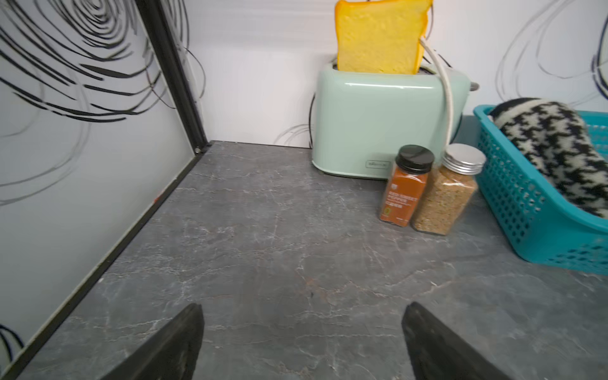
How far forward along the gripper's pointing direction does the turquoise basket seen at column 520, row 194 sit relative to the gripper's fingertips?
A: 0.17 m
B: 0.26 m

A: 0.17 m

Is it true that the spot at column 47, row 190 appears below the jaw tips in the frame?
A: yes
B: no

B: no

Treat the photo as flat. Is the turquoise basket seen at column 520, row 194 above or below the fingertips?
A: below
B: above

B: above

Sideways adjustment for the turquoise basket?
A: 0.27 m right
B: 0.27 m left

A: 0.27 m right

